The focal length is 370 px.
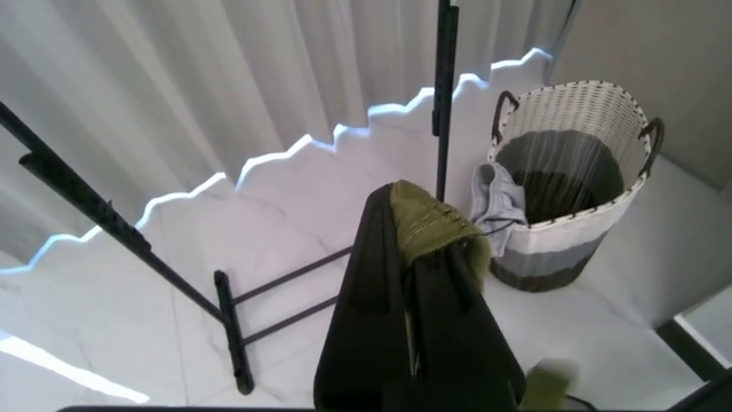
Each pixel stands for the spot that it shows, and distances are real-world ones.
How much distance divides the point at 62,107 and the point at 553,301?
61.44 inches

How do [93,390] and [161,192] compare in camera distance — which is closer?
[93,390]

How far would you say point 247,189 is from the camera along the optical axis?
1.475m

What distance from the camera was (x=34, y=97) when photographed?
103.8 centimetres

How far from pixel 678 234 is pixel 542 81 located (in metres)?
0.860

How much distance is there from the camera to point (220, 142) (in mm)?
1376

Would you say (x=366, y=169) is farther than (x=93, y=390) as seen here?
Yes

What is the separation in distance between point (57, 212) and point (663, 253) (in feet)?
6.664

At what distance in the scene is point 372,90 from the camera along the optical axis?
1551mm

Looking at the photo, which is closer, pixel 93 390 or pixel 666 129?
pixel 93 390

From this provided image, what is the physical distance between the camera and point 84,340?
116.3 cm

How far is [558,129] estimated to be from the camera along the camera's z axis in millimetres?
1053

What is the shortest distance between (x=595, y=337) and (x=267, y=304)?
3.118 feet

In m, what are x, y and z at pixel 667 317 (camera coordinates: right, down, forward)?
(0.827, 0.298, 1.010)

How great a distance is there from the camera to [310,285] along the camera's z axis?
3.905 feet

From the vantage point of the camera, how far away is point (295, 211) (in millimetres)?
1388

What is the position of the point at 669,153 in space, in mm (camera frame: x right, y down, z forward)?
(1089, -197, 1318)

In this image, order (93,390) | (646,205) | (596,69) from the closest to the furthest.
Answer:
(93,390) < (646,205) < (596,69)

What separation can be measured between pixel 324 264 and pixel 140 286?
0.645 metres

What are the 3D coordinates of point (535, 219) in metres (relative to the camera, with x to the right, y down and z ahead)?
(0.546, 0.034, 1.186)

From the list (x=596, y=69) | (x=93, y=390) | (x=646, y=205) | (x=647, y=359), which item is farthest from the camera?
(x=596, y=69)

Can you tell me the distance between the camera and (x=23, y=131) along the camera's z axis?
53.4 cm

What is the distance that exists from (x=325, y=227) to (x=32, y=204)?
3.304 ft
